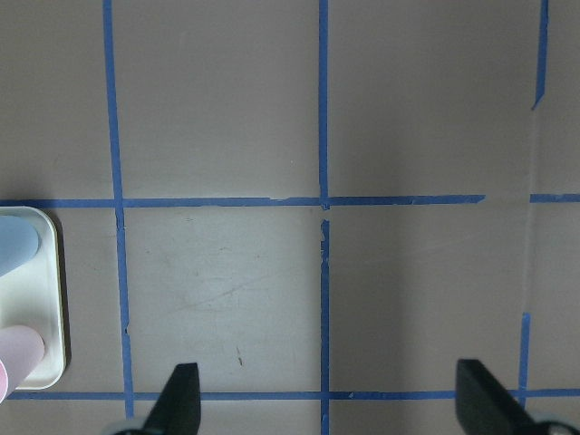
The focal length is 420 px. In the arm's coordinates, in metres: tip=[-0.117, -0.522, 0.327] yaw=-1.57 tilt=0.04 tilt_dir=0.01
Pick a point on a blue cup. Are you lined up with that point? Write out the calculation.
Blue cup: at (14, 246)
Spot straight below the gripper: (305, 248)
Offset right in the picture ≈ -0.309 m
Offset up in the picture ≈ 0.015 m
Picture right, in the arm's axes = (cos(yaw), sin(yaw)) = (cos(-1.57), sin(-1.57)) = (0.001, -1.000)
Picture up, in the arm's axes = (-sin(yaw), cos(yaw)) = (1.000, 0.001)
Move = offset right * picture right + offset up * picture up = -0.309 * (0.001, -1.000) + 0.015 * (1.000, 0.001) = (0.015, 0.309) m
New position = tip + move = (-0.117, -0.522) + (0.015, 0.309) = (-0.102, -0.213) m
Length of the move = sqrt(0.015^2 + 0.309^2) = 0.309 m
Lined up (within 0.02 m)? 0.309 >= 0.02, so no
